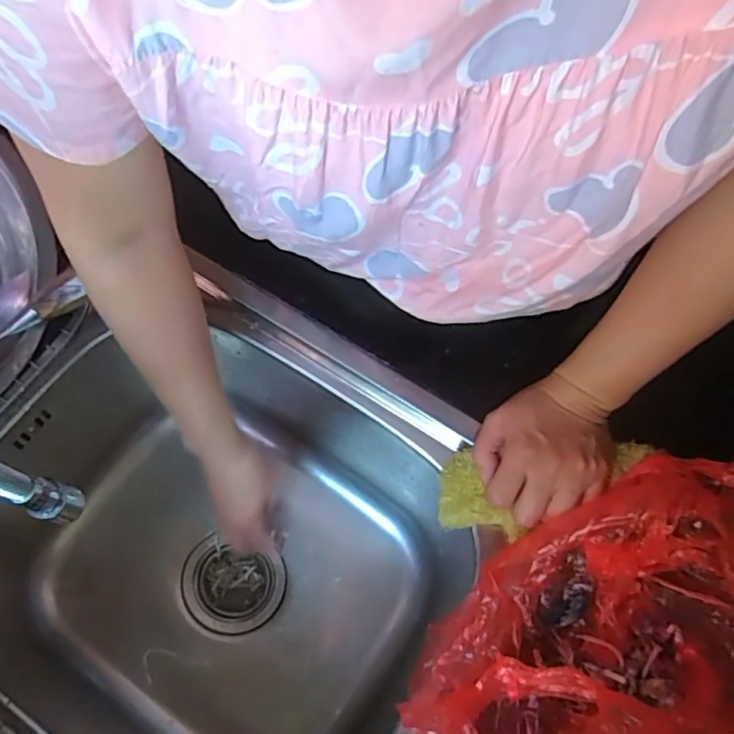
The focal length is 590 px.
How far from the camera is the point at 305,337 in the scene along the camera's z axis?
512 millimetres

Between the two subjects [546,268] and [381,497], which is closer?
[546,268]

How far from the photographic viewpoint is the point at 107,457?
24.00 inches

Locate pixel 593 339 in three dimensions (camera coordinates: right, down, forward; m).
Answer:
(0.155, -0.012, 0.433)

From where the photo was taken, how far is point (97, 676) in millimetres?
504

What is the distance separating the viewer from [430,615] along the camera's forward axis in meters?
0.524

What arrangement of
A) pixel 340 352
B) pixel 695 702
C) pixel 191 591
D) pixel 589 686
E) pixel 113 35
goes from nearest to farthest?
pixel 113 35 → pixel 589 686 → pixel 695 702 → pixel 340 352 → pixel 191 591

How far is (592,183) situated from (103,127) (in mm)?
234

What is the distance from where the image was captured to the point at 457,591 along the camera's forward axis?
1.702 feet

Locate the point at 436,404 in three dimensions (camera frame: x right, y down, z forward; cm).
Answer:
(5.4, 3.6, 48.8)

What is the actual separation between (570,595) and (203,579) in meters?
0.371

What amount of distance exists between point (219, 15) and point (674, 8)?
0.524 feet

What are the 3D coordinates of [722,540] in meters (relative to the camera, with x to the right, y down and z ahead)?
(0.208, 0.106, 0.353)

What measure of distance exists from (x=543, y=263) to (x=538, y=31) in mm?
131

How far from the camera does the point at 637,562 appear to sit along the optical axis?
386mm

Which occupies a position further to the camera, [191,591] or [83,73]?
[191,591]

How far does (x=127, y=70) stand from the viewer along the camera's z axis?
0.267 m

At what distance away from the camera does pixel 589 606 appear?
0.388 meters

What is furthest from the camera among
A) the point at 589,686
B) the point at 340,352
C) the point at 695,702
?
the point at 340,352

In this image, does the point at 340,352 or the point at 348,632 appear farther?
the point at 348,632

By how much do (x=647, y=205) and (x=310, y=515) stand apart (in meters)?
0.472

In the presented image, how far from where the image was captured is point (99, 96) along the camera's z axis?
28.5cm

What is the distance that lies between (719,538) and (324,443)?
349mm
